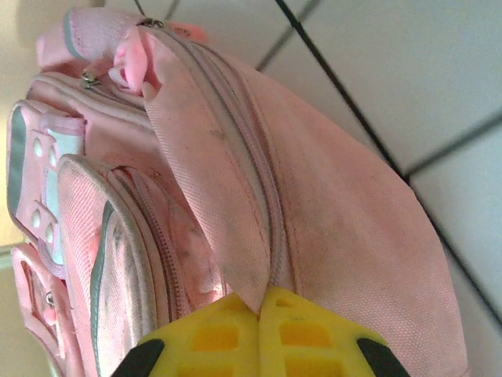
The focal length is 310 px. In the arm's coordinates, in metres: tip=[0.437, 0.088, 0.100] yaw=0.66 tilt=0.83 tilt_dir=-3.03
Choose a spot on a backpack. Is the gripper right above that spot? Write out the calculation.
Backpack: at (173, 227)
Spot straight below the gripper: (286, 292)
Gap right in the picture ≈ -0.046 m
Gap up in the picture ≈ 0.019 m
Picture right, in the arm's axes = (cos(yaw), sin(yaw)) = (cos(0.66), sin(0.66)) = (0.790, 0.613)
Picture up, in the arm's axes = (-sin(yaw), cos(yaw)) = (-0.613, 0.790)
Move = gap right × picture right + gap up × picture up = -0.046 × (0.790, 0.613) + 0.019 × (-0.613, 0.790) = (-0.048, -0.013) m
Goal = tip + move = (0.437, 0.088) + (-0.048, -0.013) = (0.389, 0.075) m
Length of the move = √((-0.048)² + (-0.013)²) = 0.050 m
Lined up (within 0.02 m)? 0.050 ≥ 0.02, so no
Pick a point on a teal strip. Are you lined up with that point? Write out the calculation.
Teal strip: at (14, 194)
Spot straight below the gripper: (286, 292)
Gap right in the picture ≈ -0.306 m
Gap up in the picture ≈ 0.023 m
Picture right, in the arm's axes = (cos(yaw), sin(yaw)) = (cos(0.66), sin(0.66)) = (0.790, 0.613)
Picture up, in the arm's axes = (-sin(yaw), cos(yaw)) = (-0.613, 0.790)
Move = gap right × picture right + gap up × picture up = -0.306 × (0.790, 0.613) + 0.023 × (-0.613, 0.790) = (-0.256, -0.169) m
Goal = tip + move = (0.437, 0.088) + (-0.256, -0.169) = (0.181, -0.081) m
Length of the move = √((-0.256)² + (-0.169)²) = 0.307 m
Lined up (within 0.02 m)? 0.307 ≥ 0.02, so no
